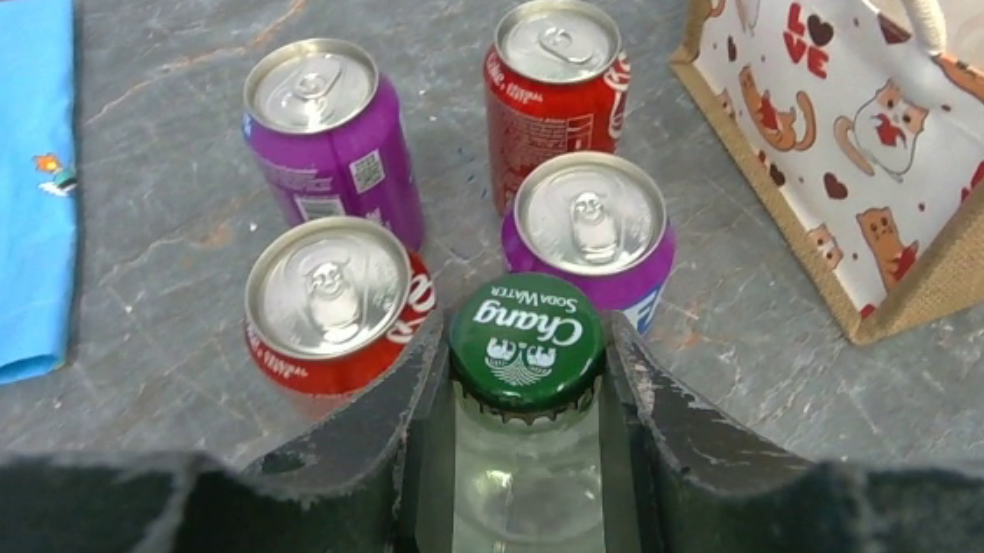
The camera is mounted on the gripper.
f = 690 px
Question: The blue patterned cloth at pixel (25,205) and the beverage at pixel (557,65): which one is nearer to the camera?
[a] the blue patterned cloth
[b] the beverage
Answer: b

Question: How far back from the lens is the purple can at pixel (324,133)?
[a] 10.4 inches
[b] 4.8 inches
Answer: a

Question: What's the distance from my viewpoint to the green cap at pixel (526,335)?
[a] 1.1 inches
[b] 2.3 inches
[c] 4.7 inches
Answer: c

Question: Estimate the true distance between the beverage at pixel (557,65) and the green cap at pixel (526,335).
[a] 7.4 inches
[b] 4.5 inches
[c] 12.0 inches
Answer: a

Question: I'm curious how wide the green cap at pixel (526,335) is.
[a] 1.1 inches
[b] 2.2 inches
[c] 3.3 inches
[d] 1.5 inches
Answer: a

